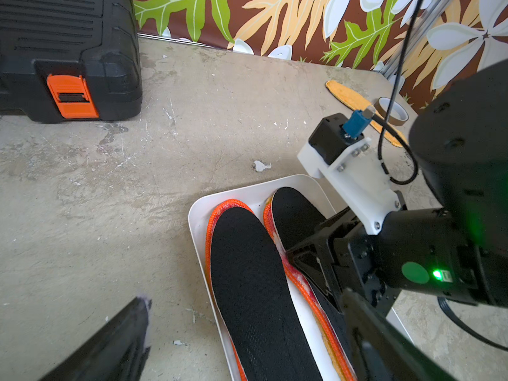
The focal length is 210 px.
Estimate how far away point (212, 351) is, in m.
0.20
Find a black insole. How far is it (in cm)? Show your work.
Pixel: (247, 270)
Edge pixels: (220, 313), (288, 289)
Size in the image = √((288 - 220)² + (313 - 289)²) = 72 px
Real size ≈ 7.2 cm
Depth = focal length × real size / size in the image = 210 × 7.2 / 72 = 21.0 cm
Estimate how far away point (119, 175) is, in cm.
27.2
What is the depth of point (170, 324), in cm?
20.8
